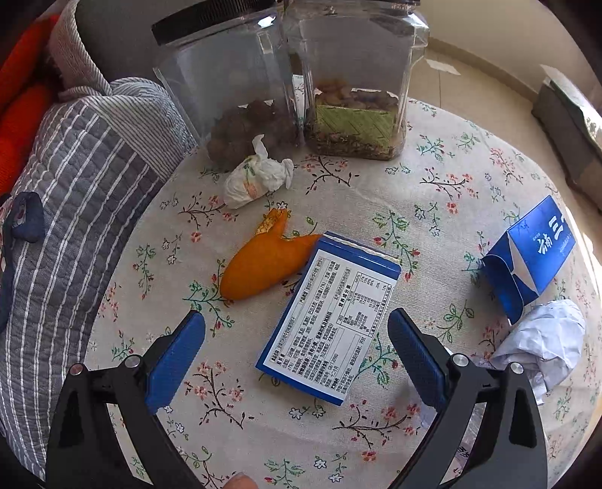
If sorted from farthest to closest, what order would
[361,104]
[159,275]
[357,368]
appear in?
[159,275] → [361,104] → [357,368]

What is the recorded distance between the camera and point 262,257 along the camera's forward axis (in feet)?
0.481

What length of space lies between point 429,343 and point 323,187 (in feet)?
0.453

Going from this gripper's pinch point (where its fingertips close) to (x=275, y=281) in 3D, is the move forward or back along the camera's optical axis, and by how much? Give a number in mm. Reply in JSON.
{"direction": "forward", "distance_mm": 19}

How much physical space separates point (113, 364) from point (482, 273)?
326 millimetres

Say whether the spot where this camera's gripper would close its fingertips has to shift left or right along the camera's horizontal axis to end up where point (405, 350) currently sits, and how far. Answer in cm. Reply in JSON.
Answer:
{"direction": "right", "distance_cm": 4.8}

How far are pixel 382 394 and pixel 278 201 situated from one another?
160mm

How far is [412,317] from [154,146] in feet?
0.868

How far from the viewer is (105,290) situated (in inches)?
6.68

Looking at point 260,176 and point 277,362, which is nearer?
point 277,362

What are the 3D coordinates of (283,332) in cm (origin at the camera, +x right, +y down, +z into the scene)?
(-0.7, 4.8, 12.7)

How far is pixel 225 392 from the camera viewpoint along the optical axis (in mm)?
132

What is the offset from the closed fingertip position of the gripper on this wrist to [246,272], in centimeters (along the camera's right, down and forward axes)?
(-3.2, -2.0, 1.5)

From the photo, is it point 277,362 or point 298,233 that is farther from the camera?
point 298,233

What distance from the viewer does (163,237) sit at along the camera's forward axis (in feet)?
0.603

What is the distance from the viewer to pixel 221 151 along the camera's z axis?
187mm

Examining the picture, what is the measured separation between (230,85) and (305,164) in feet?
0.303

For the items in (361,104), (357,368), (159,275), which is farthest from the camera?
(159,275)

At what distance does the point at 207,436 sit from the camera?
0.119 m

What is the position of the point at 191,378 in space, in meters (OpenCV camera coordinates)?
(-0.077, 0.094, 0.138)

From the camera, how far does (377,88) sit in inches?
5.18

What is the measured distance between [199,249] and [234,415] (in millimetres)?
128

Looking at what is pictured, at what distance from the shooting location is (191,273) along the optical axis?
167mm

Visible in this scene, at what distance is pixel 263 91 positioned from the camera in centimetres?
13.9

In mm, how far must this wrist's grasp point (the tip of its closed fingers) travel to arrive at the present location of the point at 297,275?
31

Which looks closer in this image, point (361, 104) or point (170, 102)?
point (361, 104)

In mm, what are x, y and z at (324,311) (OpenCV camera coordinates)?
(16, 36, 130)
